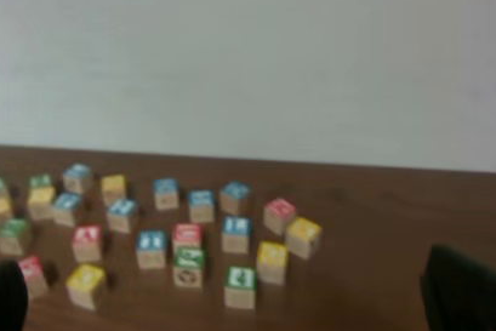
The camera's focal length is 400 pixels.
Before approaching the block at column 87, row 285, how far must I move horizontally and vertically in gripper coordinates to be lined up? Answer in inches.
Left 5.2in, down 9.0in.
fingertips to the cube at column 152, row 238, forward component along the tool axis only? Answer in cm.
30.1cm.
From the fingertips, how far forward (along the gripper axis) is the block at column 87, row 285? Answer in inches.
9.2in.
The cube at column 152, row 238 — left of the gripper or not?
Yes.
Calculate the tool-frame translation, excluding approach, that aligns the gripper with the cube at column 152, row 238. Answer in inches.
Left 2.9in, down 8.7in.
